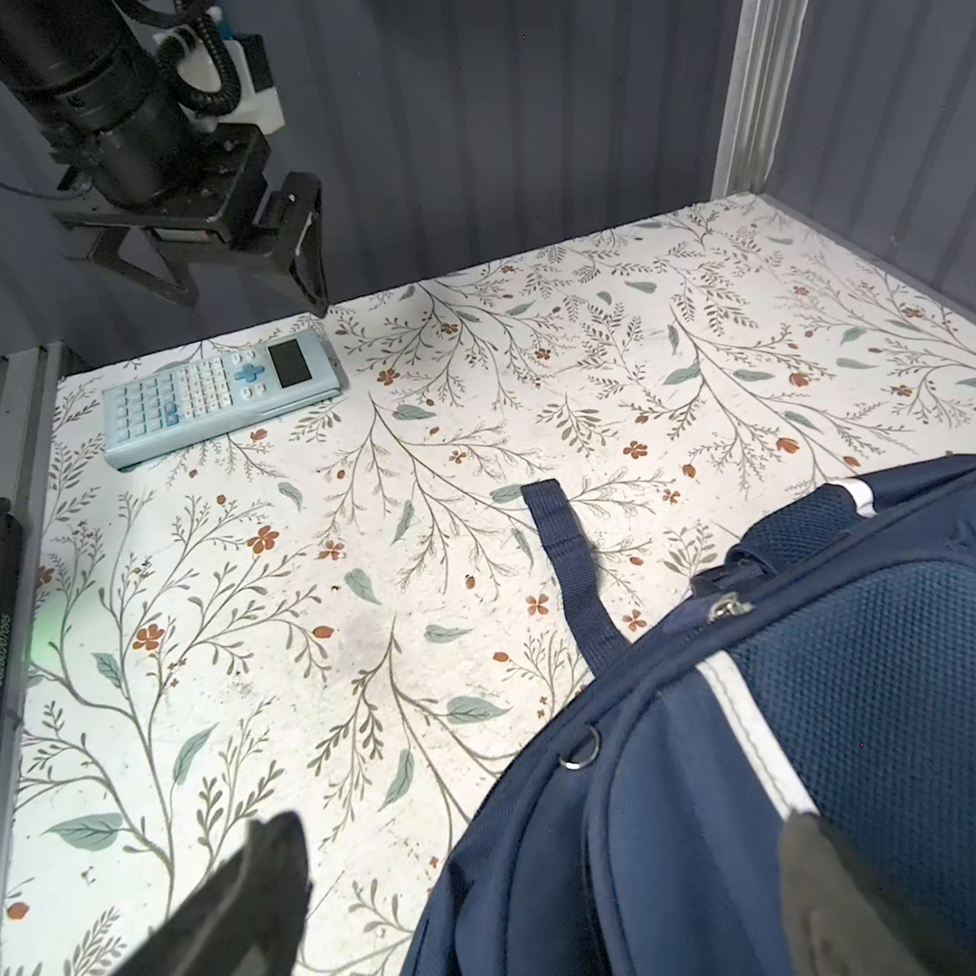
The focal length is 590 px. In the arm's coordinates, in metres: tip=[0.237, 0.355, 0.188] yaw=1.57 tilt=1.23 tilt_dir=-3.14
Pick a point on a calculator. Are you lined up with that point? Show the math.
Calculator: at (209, 398)
Where the gripper would land, going straight down: (544, 945)
Offset right in the image ~ -0.245 m
Offset up in the image ~ 0.328 m
Image right, in the arm's axes = (cos(yaw), sin(yaw)) = (cos(1.57), sin(1.57)) = (0.001, 1.000)
Image up, in the arm's axes = (-sin(yaw), cos(yaw)) = (-1.000, 0.001)
Move = offset right * image right + offset up * image up = -0.245 * (0.001, 1.000) + 0.328 * (-1.000, 0.001) = (-0.328, -0.245) m
Goal = tip + move = (0.237, 0.355) + (-0.328, -0.245) = (-0.091, 0.110) m
Distance to move = sqrt((-0.328)**2 + (-0.245)**2) = 0.409 m
Lined up (within 0.02 m)? 0.409 >= 0.02, so no
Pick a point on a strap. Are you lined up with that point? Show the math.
Strap: at (564, 542)
Where the gripper would land, going straight down: (544, 945)
Offset right in the image ~ 0.012 m
Offset up in the image ~ 0.201 m
Image right, in the arm's axes = (cos(yaw), sin(yaw)) = (cos(1.57), sin(1.57)) = (0.001, 1.000)
Image up, in the arm's axes = (-sin(yaw), cos(yaw)) = (-1.000, 0.001)
Move = offset right * image right + offset up * image up = 0.012 * (0.001, 1.000) + 0.201 * (-1.000, 0.001) = (-0.201, 0.012) m
Goal = tip + move = (0.237, 0.355) + (-0.201, 0.012) = (0.036, 0.367) m
Distance to move = sqrt((-0.201)**2 + 0.012**2) = 0.201 m
Lined up (within 0.02 m)? 0.201 >= 0.02, so no
